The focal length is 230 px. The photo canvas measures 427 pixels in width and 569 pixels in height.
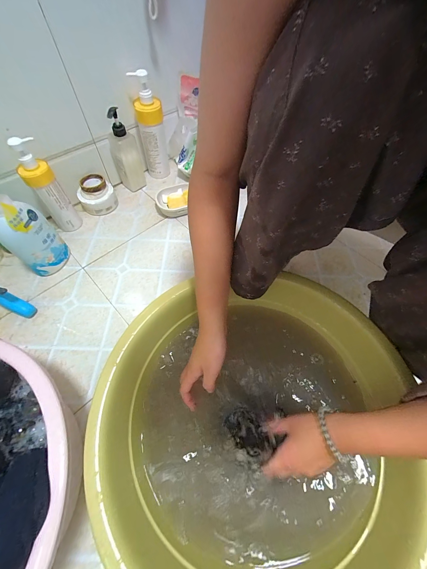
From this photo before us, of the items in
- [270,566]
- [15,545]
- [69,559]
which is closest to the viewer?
[15,545]

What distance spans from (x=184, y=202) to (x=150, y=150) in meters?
0.198

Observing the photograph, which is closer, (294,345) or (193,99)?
(294,345)

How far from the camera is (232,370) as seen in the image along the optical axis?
0.412 metres

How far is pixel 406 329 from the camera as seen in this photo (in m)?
0.312

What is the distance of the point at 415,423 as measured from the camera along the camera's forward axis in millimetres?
258

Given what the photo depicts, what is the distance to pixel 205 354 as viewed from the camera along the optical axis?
33.6 cm

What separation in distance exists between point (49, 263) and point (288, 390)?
0.613 m

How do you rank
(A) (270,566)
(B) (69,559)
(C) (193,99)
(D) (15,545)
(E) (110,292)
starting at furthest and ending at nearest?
(C) (193,99), (E) (110,292), (B) (69,559), (A) (270,566), (D) (15,545)

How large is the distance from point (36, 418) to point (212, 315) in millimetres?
277

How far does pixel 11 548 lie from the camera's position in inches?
9.30

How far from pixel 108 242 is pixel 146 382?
435 mm

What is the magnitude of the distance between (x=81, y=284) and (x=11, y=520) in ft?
1.457

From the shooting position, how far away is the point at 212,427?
1.225 ft

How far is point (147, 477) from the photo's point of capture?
0.346m

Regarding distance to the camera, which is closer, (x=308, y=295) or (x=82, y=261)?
(x=308, y=295)

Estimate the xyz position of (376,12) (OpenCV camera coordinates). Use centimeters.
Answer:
(8.9, -14.9, 12.7)

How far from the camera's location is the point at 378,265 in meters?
0.633

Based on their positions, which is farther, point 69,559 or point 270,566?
point 69,559

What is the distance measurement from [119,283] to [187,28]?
84.3 cm

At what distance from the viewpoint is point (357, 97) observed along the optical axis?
0.157 metres

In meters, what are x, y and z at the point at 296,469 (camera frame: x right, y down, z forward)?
(0.119, 0.264, 0.332)

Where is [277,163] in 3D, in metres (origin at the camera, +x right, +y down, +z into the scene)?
(0.051, -0.098, 0.187)
